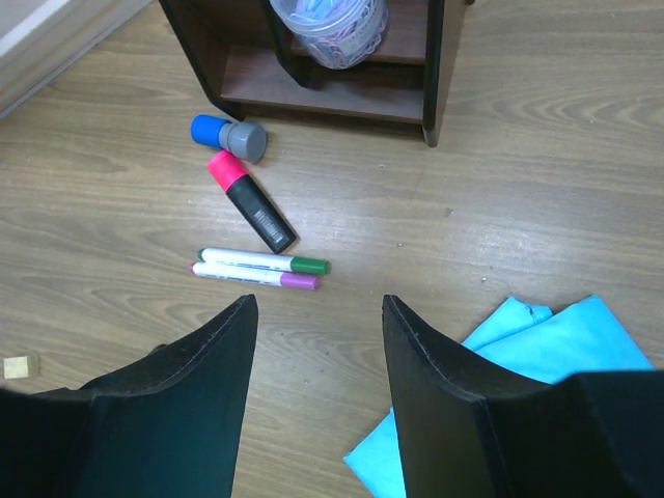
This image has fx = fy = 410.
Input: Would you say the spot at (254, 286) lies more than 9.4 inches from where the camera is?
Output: yes
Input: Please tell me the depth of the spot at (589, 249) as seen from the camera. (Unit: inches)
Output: 11.7 inches
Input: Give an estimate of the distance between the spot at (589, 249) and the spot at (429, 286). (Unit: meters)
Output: 0.120 meters
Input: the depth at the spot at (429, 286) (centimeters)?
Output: 32.6 centimeters
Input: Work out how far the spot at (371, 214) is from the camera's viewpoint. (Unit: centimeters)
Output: 34.2 centimeters
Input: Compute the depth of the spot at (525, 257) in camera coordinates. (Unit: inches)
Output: 12.1 inches
